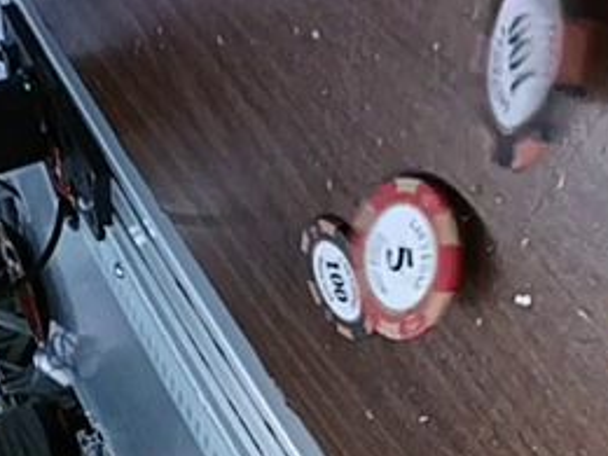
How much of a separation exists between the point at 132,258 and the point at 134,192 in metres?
0.056

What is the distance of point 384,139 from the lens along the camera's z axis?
0.204 meters

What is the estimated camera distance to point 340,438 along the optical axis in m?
0.292

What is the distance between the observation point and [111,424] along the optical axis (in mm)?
767

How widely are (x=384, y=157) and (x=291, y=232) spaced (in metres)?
0.071

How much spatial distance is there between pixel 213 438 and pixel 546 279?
29.6 cm

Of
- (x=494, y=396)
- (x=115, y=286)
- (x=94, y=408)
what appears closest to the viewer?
(x=494, y=396)

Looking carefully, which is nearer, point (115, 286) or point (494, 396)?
point (494, 396)

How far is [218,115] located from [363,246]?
3.90 inches

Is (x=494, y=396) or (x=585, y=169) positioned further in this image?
(x=494, y=396)

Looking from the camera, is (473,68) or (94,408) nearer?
(473,68)

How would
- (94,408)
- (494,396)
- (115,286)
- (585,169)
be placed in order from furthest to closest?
(94,408) → (115,286) → (494,396) → (585,169)

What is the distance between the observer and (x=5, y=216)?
85.9 cm

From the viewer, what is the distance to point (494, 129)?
0.543ft

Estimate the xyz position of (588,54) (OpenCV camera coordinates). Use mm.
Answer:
(52, -30, 136)

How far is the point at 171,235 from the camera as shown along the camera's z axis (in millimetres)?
385

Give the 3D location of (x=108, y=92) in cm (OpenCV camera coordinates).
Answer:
(-10.2, -7.1, 40.2)

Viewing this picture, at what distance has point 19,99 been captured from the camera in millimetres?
497

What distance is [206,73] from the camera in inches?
11.25

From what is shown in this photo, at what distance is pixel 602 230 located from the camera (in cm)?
14.9

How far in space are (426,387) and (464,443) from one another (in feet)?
0.065

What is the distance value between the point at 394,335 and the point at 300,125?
0.228ft

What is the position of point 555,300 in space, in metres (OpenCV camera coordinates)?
(0.055, 0.016, 0.167)
